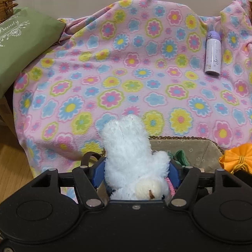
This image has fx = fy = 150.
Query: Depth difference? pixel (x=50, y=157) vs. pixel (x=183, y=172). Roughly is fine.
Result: 9 in
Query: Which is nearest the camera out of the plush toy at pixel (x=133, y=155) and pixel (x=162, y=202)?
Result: pixel (x=162, y=202)
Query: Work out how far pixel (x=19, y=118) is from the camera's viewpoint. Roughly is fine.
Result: 14 in
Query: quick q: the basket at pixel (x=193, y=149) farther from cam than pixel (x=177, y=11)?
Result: no
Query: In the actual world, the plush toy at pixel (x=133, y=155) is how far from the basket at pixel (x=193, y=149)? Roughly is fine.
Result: 8 in
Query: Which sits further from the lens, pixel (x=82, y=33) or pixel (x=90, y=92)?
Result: pixel (x=82, y=33)
